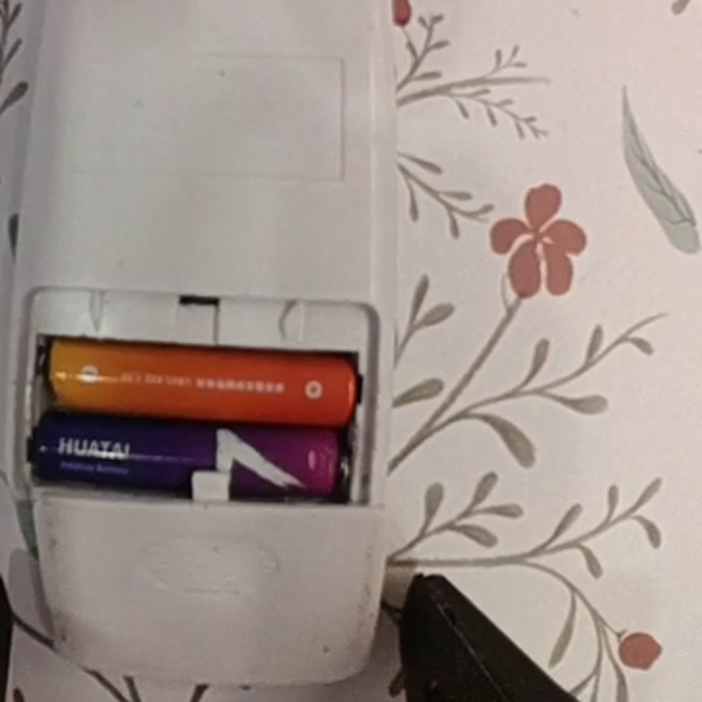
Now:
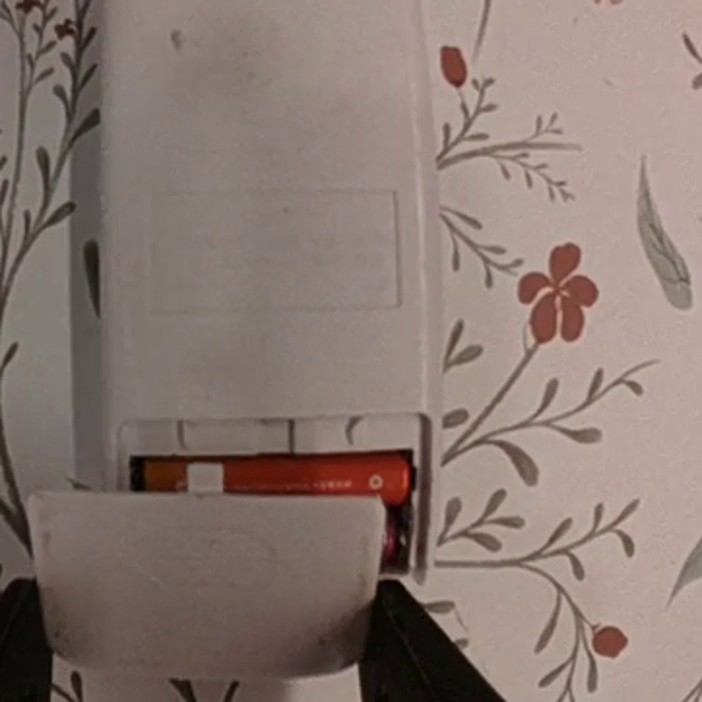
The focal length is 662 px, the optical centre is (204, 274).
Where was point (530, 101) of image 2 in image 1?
[486, 35]
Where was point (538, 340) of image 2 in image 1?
[519, 295]
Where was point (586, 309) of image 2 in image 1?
[574, 257]
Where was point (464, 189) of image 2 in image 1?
[417, 131]
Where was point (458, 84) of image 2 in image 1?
[403, 23]
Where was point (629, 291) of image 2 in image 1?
[623, 236]
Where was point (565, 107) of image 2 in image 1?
[527, 39]
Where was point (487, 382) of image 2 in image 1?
[463, 346]
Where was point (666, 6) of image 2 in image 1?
out of view
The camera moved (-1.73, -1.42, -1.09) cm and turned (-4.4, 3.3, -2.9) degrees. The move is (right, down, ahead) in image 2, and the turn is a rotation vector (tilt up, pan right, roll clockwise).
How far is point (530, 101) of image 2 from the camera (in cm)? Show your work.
In image 1: (486, 35)
Lens distortion: too large to triangulate
Depth by eye ≈ 11.6 cm
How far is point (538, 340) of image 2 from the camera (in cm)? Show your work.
In image 1: (519, 295)
Lens distortion: too large to triangulate
Depth by eye ≈ 11.4 cm
